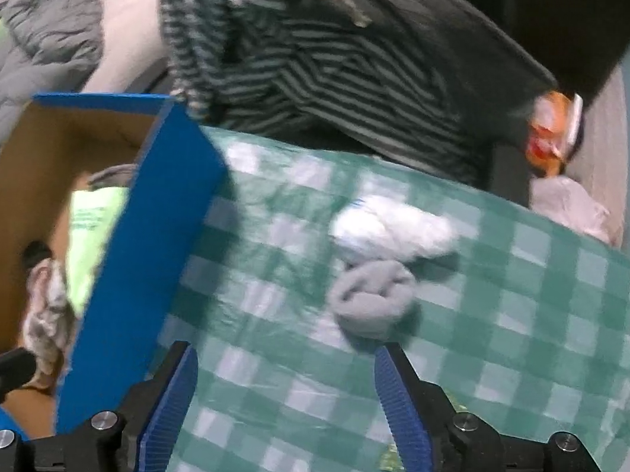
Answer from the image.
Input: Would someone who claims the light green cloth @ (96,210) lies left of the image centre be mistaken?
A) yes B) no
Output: B)
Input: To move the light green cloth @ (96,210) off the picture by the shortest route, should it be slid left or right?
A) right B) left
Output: B)
